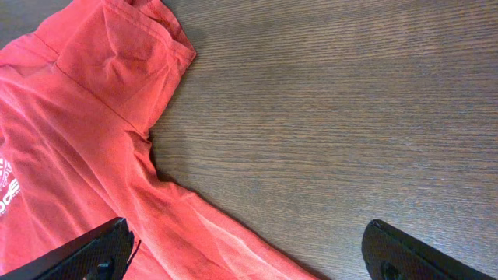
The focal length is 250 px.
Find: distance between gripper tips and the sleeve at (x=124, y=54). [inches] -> 9.8 inches
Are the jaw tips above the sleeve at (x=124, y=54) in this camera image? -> no
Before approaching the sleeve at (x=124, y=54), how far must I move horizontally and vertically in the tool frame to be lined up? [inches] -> 5.2 inches left; 1.7 inches up
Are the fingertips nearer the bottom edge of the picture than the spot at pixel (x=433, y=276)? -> no
